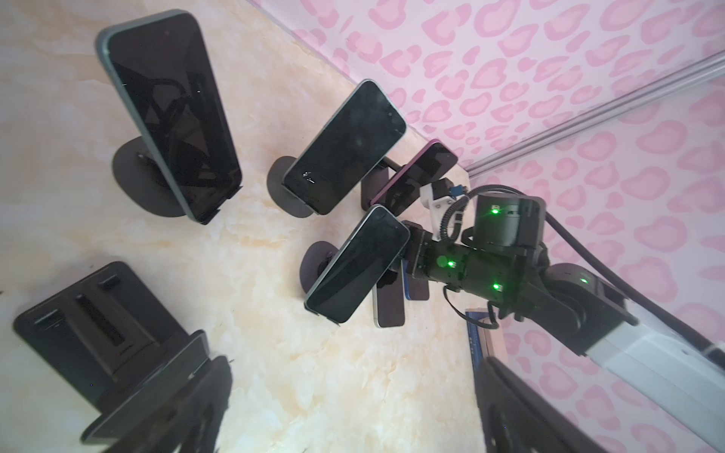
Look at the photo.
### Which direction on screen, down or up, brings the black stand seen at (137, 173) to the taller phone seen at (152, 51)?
up

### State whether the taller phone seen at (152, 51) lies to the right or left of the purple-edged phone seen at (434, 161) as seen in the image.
left

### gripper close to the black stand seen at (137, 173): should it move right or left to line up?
left

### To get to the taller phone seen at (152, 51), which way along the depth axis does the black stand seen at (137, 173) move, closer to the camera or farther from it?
closer

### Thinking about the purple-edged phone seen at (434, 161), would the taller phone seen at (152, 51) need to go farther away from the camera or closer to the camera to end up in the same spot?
farther

